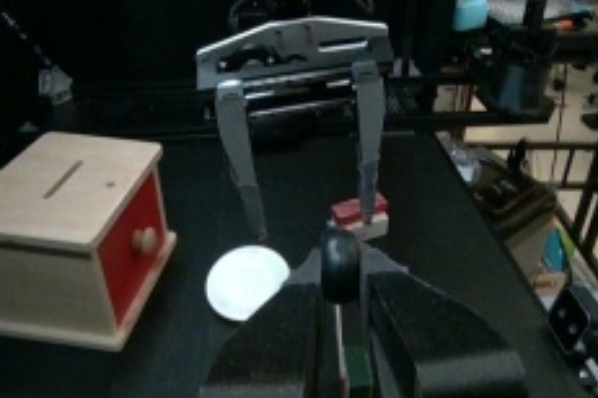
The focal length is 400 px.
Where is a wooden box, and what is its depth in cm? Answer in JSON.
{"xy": [86, 239], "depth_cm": 35.5}
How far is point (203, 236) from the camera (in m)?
0.539
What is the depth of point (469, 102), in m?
0.975
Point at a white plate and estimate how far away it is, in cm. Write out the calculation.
Position in the image: (242, 280)
Endpoints: (214, 305), (274, 252)
Apparent span = √((274 - 214)² + (305 - 252)²) = 80 px
Actual span ≈ 9.1 cm
Distance from the camera = focal length · actual span / apparent span = 400 · 9.1 / 80 = 45.5 cm
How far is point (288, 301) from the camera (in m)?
0.104
